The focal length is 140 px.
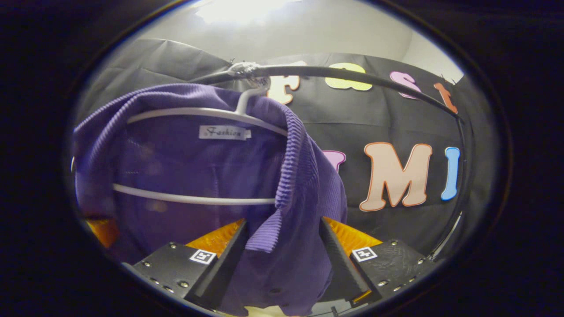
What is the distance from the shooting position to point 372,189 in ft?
1.55

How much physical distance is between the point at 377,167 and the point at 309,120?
0.37m

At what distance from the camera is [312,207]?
0.17 m

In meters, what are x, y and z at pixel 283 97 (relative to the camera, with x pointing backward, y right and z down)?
(-0.665, 0.007, -0.383)

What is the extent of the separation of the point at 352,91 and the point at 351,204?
0.59m

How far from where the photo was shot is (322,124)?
575 mm

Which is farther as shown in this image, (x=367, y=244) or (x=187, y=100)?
(x=187, y=100)

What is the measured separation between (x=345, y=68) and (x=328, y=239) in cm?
86.7

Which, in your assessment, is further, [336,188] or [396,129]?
[396,129]

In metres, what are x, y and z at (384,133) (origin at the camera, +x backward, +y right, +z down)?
(-0.466, 0.424, -0.137)

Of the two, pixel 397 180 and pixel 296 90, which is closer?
pixel 397 180

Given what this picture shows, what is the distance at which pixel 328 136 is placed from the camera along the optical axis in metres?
0.56

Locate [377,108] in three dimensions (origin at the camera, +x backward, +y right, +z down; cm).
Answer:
(-48.3, 42.8, -27.6)

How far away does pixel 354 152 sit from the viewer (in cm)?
51.1

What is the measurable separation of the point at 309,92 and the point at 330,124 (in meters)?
0.23

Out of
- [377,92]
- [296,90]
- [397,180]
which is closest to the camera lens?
[397,180]

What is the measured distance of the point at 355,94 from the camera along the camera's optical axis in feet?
1.74

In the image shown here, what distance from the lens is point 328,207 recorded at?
197 mm

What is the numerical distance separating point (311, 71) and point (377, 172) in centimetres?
49.4

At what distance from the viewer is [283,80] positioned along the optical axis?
0.68m

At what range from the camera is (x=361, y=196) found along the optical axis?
49.2 centimetres

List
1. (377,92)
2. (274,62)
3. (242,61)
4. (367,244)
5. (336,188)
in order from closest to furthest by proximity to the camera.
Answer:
(367,244) < (336,188) < (377,92) < (274,62) < (242,61)

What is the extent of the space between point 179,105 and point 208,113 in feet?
0.12
